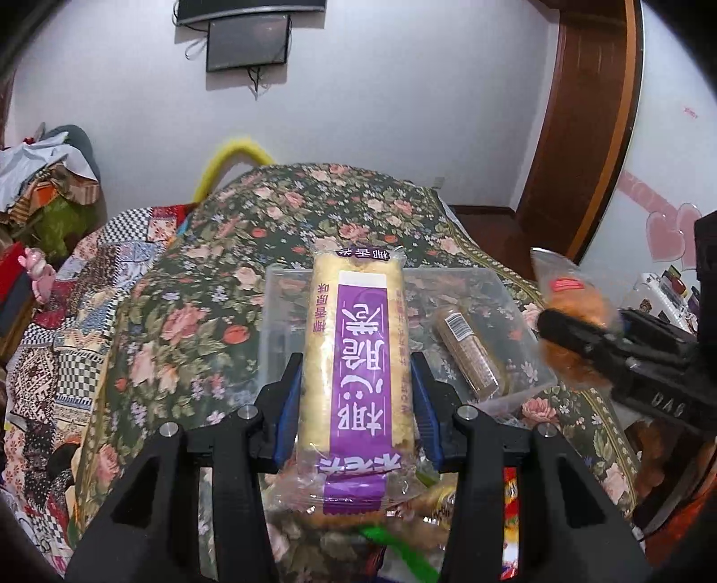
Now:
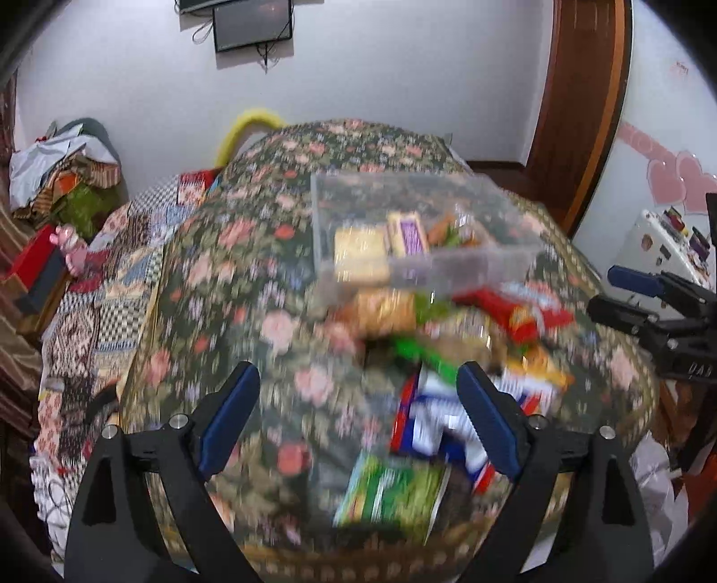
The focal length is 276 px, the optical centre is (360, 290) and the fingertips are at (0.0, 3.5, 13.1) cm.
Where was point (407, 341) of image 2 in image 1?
[373, 526]
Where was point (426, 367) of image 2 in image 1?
[393, 553]
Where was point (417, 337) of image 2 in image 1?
[386, 521]
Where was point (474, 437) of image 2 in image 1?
out of view
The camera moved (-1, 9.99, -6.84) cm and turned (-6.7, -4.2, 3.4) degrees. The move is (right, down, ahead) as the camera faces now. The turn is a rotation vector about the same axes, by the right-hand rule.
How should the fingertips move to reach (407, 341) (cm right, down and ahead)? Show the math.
Same point in image 1: (373, 526)
Lens distortion: too large to triangulate
Depth by eye ≈ 22.4 cm
Right of the camera ≈ 3.9 cm
Down from the camera ≈ 4.3 cm
From the fingertips = (right, down, depth) - fingertips = (3.9, 4.3, 22.4) - (0.0, 3.5, 13.1) = (3.9, 0.8, 9.3) cm
Is that point where the fingertips would close? no
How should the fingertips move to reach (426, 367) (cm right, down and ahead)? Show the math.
Same point in image 1: (393, 553)
Lens distortion: too large to triangulate
Depth by eye ≈ 20.8 cm
Right of the camera ≈ 5.2 cm
Down from the camera ≈ 6.2 cm
From the fingertips = (right, down, depth) - fingertips = (5.2, 6.2, 20.8) - (0.0, 3.5, 13.1) = (5.2, 2.7, 7.7) cm
Is that point where the fingertips would close? no
